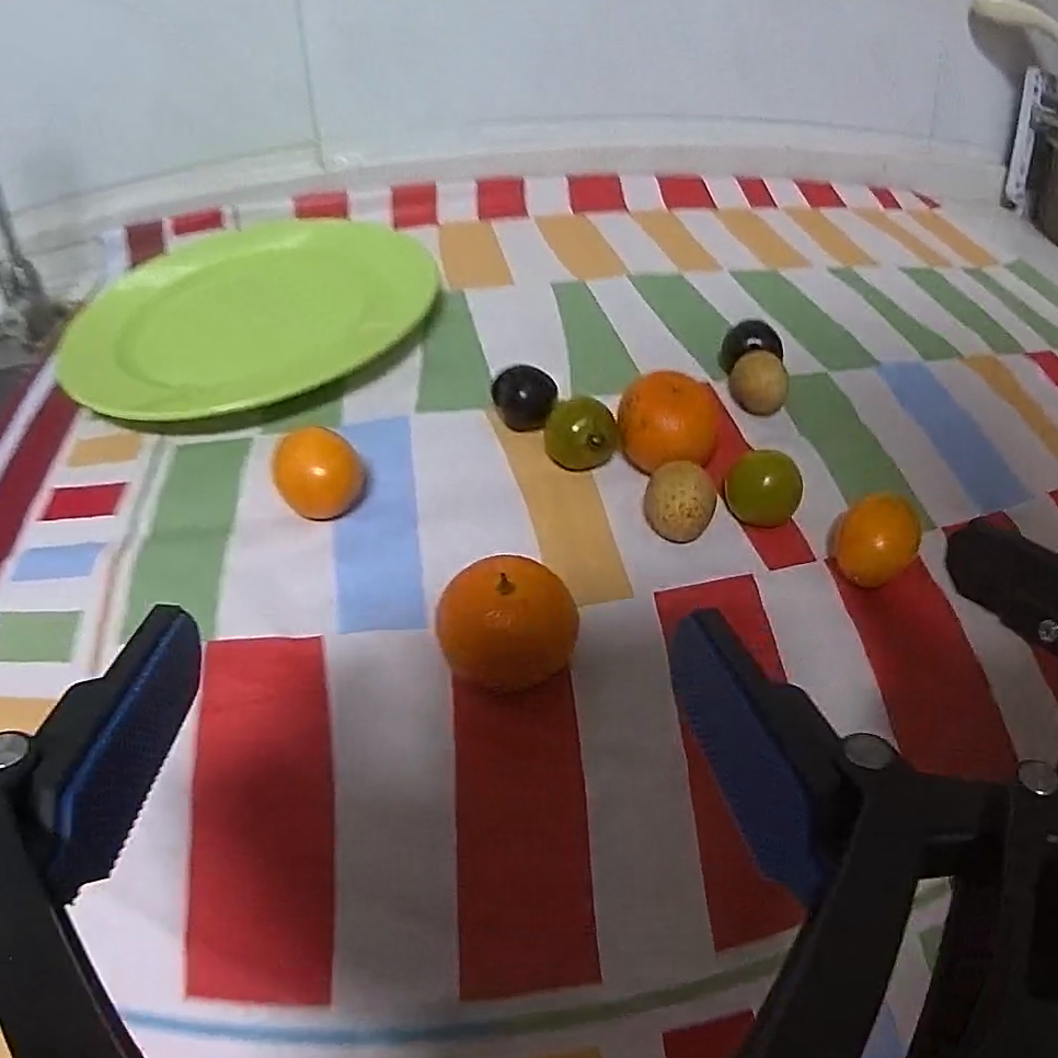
The width of the stemmed orange at (x=506, y=621) is 1.5 inches.
Width-wise, the small orange at (x=318, y=473) comes in at 1.5 inches.
Out of the striped cloth and the green plate, the one further from the camera is the green plate.
